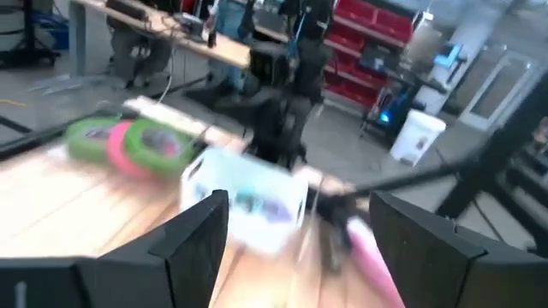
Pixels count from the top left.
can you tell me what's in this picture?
a blurry view past two black gripper fingers of a wooden table with green and pink rolls and a white container, with a workshop, red bins and a desk behind it.
Compute the norm of the vector from the surface at [400, 239] to the white tray near [248, 201]. A rough figure will do. Don't use digits.
forty-five centimetres
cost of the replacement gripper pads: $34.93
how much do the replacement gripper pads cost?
the replacement gripper pads cost $34.93.
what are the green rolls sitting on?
a wooden table
Next: the white tray near [248, 201] or the surface at [184, 269], which is closer to the camera?
the surface at [184, 269]
Work out how far the surface at [64, 14] is from the camera's viewpoint. A rough figure will do. Don't use digits.
two hundred seventy-six centimetres
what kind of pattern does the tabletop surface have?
light wood planks or grain
